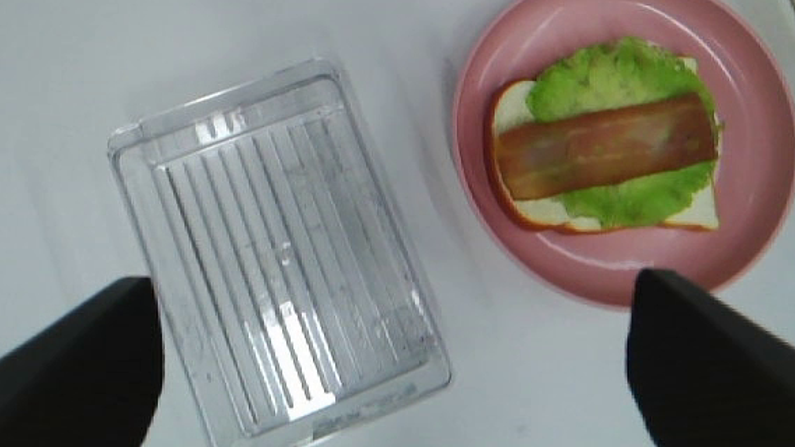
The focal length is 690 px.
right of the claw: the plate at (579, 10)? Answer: yes
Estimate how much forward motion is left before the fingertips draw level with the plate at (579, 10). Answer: approximately 33.8 centimeters
